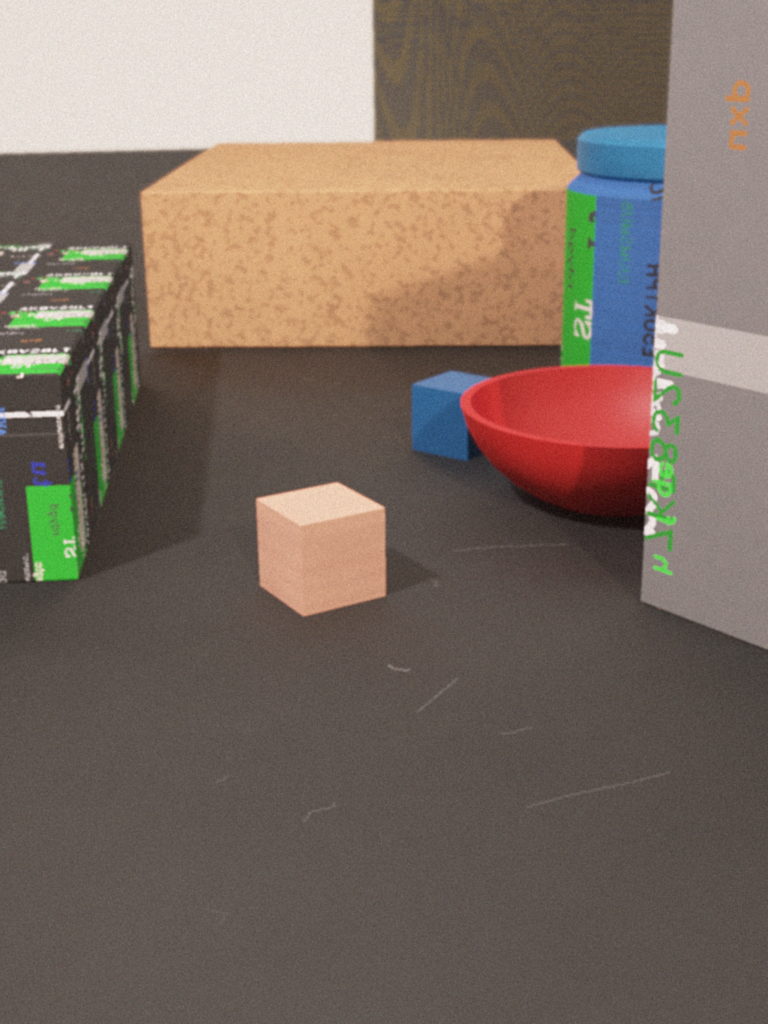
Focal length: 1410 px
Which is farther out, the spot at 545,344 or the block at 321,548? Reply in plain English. The spot at 545,344 is deeper.
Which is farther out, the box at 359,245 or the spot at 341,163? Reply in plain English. The spot at 341,163 is deeper.
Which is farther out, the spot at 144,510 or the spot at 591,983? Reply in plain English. The spot at 144,510 is deeper.
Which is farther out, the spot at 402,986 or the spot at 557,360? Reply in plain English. The spot at 557,360 is deeper.
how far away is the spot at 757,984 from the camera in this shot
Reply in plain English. I'd say 8.9 in.
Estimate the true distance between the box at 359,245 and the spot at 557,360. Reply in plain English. Somewhere around 4.1 in.
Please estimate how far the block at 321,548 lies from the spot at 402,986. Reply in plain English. My estimate is 6.0 in.
